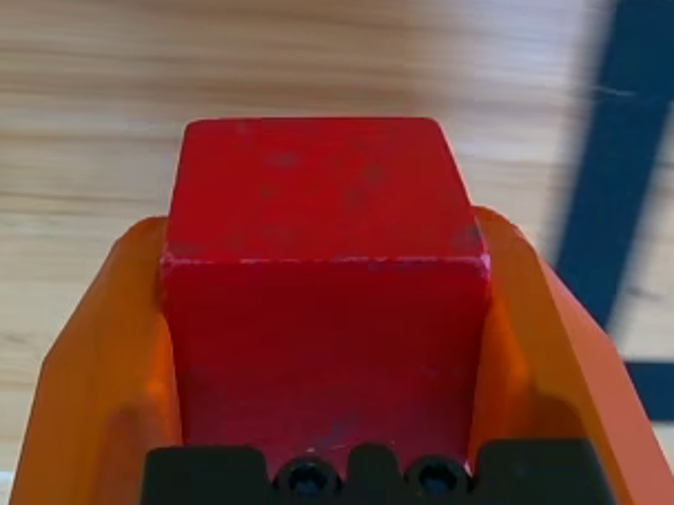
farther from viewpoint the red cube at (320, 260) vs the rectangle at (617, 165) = The rectangle.
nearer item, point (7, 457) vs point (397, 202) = Point (397, 202).
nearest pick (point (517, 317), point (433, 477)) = Point (433, 477).
